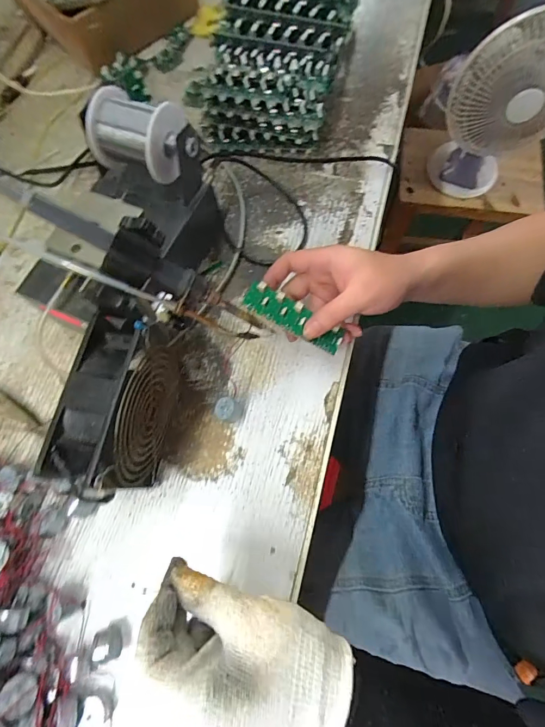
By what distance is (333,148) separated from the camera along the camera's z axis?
45.8 centimetres

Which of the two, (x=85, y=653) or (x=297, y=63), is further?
(x=297, y=63)

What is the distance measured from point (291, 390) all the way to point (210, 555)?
167 millimetres

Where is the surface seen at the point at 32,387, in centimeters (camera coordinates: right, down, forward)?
(-24.9, 2.4, 38.0)

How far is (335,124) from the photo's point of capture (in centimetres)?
46.9

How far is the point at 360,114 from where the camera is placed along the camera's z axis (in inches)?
18.62

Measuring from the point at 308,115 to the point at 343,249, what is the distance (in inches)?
8.04

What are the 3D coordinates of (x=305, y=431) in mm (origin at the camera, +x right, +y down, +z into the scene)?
(32, 66, 354)

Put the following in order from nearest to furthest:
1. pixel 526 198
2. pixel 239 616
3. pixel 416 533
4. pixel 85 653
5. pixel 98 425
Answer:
pixel 239 616 < pixel 98 425 < pixel 85 653 < pixel 416 533 < pixel 526 198

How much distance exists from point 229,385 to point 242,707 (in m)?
0.242

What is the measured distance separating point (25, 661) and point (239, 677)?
201 mm

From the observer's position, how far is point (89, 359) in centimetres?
26.6

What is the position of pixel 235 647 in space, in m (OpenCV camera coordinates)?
(-0.021, 0.163, 0.211)

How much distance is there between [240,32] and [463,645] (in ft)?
2.301

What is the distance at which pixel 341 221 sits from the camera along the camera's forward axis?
427 mm

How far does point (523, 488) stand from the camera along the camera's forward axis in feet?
0.998

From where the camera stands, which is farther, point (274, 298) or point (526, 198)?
point (526, 198)

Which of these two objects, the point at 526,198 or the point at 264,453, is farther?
the point at 526,198

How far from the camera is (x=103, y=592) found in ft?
1.041

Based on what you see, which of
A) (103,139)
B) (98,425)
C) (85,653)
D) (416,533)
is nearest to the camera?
(98,425)

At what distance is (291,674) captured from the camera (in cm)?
20.1

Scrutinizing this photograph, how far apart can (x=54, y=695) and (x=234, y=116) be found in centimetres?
58.0

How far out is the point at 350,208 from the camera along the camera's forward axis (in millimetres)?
431
